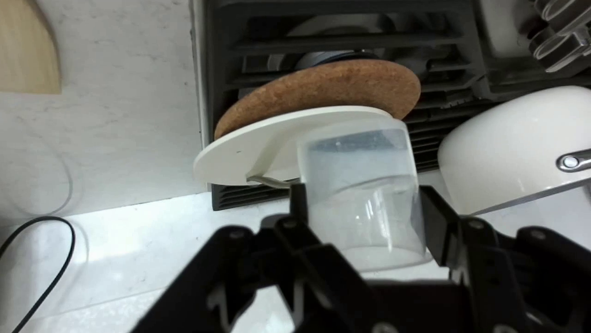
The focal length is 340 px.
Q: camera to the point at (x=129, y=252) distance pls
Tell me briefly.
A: In this image, the depth of the point at (x=129, y=252) is roughly 587 millimetres.
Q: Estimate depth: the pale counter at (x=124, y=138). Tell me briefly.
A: The depth of the pale counter at (x=124, y=138) is 367 millimetres.
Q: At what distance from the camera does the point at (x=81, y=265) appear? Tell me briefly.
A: The point at (x=81, y=265) appears at a camera distance of 564 millimetres.
